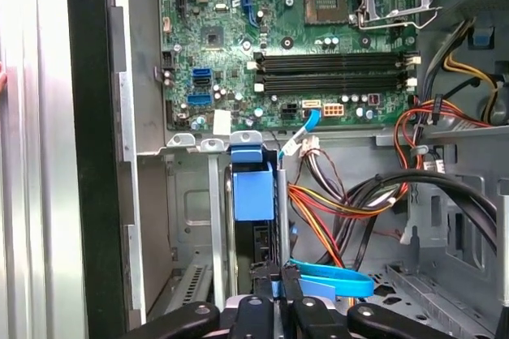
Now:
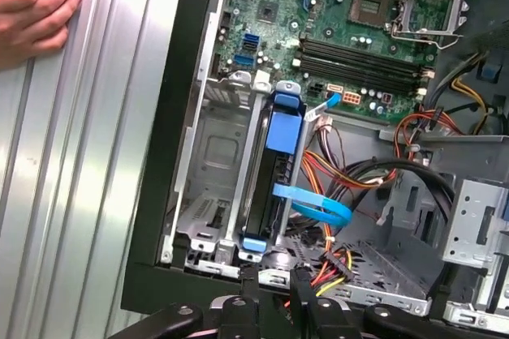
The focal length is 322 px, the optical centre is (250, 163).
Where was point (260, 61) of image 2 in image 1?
[217, 96]
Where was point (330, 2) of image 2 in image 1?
[280, 8]
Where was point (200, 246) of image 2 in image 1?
out of view
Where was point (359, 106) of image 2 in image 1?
[344, 116]
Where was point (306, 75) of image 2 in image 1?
[274, 97]
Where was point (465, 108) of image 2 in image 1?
[465, 85]
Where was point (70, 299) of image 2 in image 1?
out of view
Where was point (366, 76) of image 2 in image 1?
[344, 81]
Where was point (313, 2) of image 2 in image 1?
[260, 13]
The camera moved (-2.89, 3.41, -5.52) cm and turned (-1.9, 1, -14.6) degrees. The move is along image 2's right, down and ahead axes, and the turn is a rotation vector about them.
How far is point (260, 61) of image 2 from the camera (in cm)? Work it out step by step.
Same point in image 1: (217, 96)
Lens distortion: small
Corrected for the turn = (217, 96) rotated by (1.9, -1, 14.6) degrees = (231, 78)
Disparity in x = 231 - 260 = -29 px
Pixels from centre = 231 - 250 = -19 px
Depth = (focal length · move right - pixels from centre · move ahead) / disparity = (322 · (-2.89) - (-19) · (-5.52)) / (-29) = (-930.58 - 104.88) / (-29) = -1035.46 / (-29) = 35.7 cm
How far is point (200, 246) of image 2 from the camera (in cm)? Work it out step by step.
Same point in image 1: out of view, so can't triangulate
Depth by eye ≈ 23.9 cm
